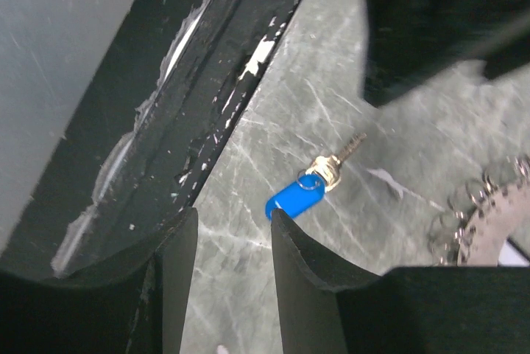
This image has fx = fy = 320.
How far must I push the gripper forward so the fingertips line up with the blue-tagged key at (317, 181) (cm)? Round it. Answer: 7 centimeters along the approach axis.
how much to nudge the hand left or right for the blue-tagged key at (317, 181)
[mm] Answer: Probably 59 millimeters right.
